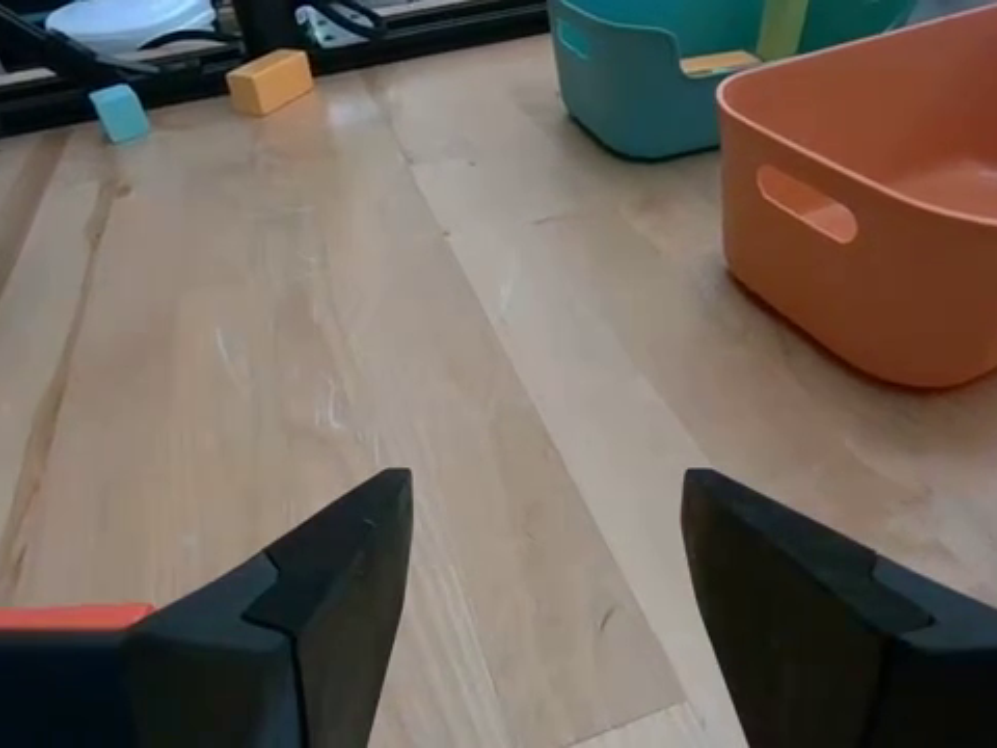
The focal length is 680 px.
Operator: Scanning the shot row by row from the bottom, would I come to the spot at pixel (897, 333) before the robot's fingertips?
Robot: No.
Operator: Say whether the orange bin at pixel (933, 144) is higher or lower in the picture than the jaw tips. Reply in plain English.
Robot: In the picture, the orange bin at pixel (933, 144) appears higher than the jaw tips.
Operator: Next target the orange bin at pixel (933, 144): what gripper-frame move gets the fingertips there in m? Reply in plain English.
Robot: About 0.221 metres to the right, 0.048 metres up and 0.270 metres forward.
